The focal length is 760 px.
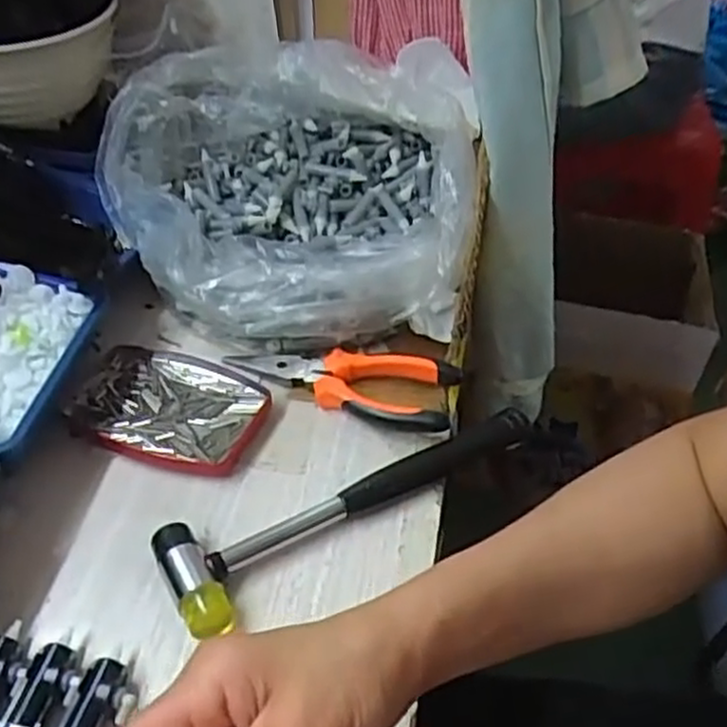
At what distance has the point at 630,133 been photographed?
1.172 meters

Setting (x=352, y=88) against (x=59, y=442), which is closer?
(x=59, y=442)

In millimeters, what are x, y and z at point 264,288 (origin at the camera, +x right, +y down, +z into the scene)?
(-65, -49, 498)

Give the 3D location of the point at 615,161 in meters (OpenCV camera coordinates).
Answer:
(0.398, -0.319, 1.203)

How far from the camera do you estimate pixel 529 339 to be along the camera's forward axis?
612 mm

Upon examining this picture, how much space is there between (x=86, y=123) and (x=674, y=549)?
1.748ft

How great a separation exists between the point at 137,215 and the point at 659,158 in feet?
3.319

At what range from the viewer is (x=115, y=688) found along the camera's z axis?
0.353 m

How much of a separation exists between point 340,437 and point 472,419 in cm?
19.5

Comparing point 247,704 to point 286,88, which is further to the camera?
point 286,88

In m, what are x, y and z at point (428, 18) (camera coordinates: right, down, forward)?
(0.051, -0.271, 0.597)

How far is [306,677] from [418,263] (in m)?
0.303

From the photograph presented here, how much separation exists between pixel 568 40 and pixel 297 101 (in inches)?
8.15

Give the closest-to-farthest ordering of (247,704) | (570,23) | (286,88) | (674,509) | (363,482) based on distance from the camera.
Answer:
(247,704) → (674,509) → (363,482) → (570,23) → (286,88)

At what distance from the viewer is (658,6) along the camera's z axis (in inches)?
40.65

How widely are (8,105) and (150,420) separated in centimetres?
26.3

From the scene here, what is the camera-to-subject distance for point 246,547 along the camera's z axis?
40.8cm

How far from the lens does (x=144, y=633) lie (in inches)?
15.23

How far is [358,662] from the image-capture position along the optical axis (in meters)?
0.257

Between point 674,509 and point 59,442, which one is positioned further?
point 59,442

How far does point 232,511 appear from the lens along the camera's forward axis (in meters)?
0.441

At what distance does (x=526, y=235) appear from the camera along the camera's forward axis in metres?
0.559

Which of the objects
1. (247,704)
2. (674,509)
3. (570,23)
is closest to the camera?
(247,704)
